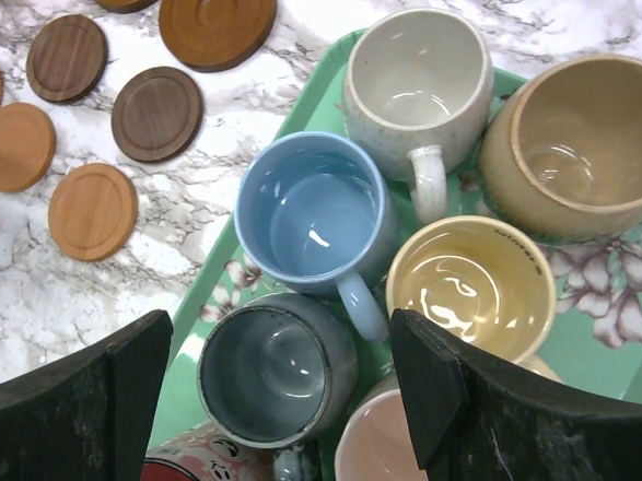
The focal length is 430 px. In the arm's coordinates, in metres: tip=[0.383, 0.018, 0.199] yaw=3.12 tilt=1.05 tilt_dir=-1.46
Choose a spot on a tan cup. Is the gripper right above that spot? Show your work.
Tan cup: pixel (563, 159)
Where the gripper would land: (328, 322)
Error right in the image ≈ 0.154 m
Error up in the image ≈ 0.107 m
Image right, in the arm's axes = (cos(yaw), sin(yaw)) = (cos(3.12), sin(3.12)) = (-1.000, 0.022)
Image up, in the arm's axes = (-sin(yaw), cos(yaw)) = (-0.022, -1.000)
Move = error right × image right + error up × image up = 0.154 × (-1.000, 0.022) + 0.107 × (-0.022, -1.000) = (-0.156, -0.104) m
New position = tip + move = (0.383, 0.018) + (-0.156, -0.104) = (0.227, -0.086) m
Distance to move = √((-0.156)² + (-0.104)²) = 0.187 m
Lined up (within 0.02 m)? 0.187 ≥ 0.02, so no
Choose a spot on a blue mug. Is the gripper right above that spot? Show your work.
Blue mug: pixel (315, 219)
Where the gripper would land: (328, 322)
Error right in the image ≈ -0.019 m
Error up in the image ≈ 0.081 m
Image right, in the arm's axes = (cos(yaw), sin(yaw)) = (cos(3.12), sin(3.12)) = (-1.000, 0.022)
Image up, in the arm's axes = (-sin(yaw), cos(yaw)) = (-0.022, -1.000)
Move = error right × image right + error up × image up = -0.019 × (-1.000, 0.022) + 0.081 × (-0.022, -1.000) = (0.017, -0.081) m
New position = tip + move = (0.383, 0.018) + (0.017, -0.081) = (0.400, -0.063) m
Distance to move = √(0.017² + (-0.081)²) = 0.083 m
Lined up (within 0.02 m)? 0.083 ≥ 0.02, so no
